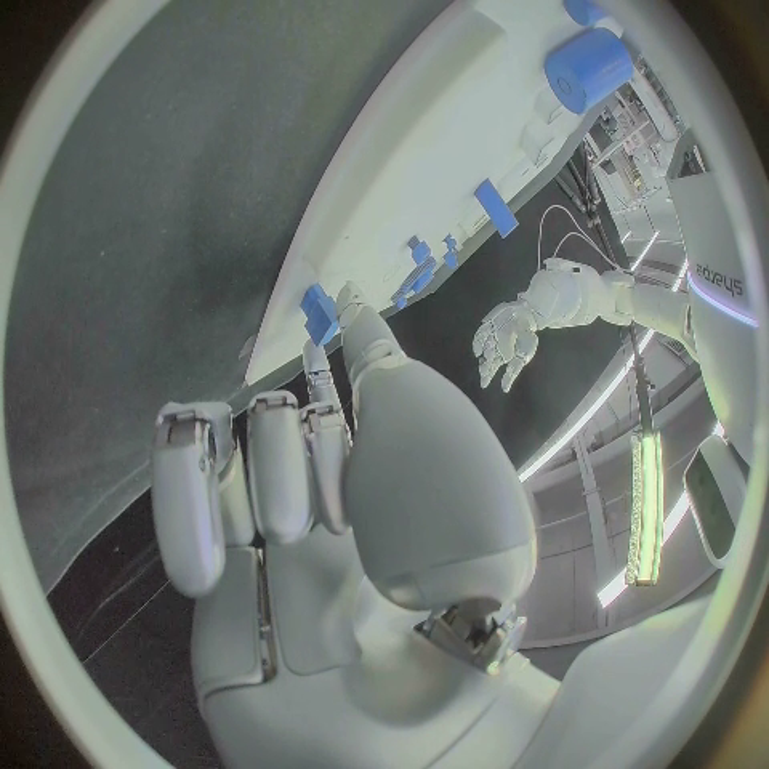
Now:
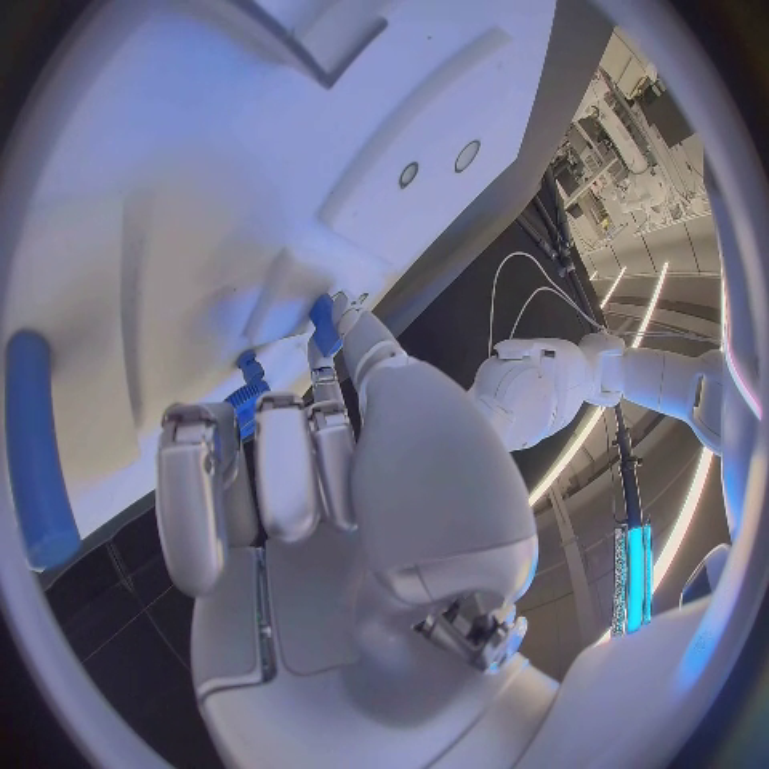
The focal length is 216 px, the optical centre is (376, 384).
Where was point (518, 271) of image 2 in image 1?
[554, 221]
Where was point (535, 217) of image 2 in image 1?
[569, 176]
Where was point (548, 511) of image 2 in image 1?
[572, 463]
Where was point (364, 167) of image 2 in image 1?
[515, 168]
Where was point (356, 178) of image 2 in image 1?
[512, 171]
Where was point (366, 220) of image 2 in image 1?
[506, 184]
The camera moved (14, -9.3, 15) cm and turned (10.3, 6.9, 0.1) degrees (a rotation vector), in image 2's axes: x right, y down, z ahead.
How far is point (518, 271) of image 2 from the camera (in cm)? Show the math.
In image 1: (554, 221)
Lens distortion: too large to triangulate
Depth ~ 55.2 cm
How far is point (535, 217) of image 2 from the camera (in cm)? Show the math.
In image 1: (569, 176)
Lens distortion: too large to triangulate
Depth ~ 49.5 cm
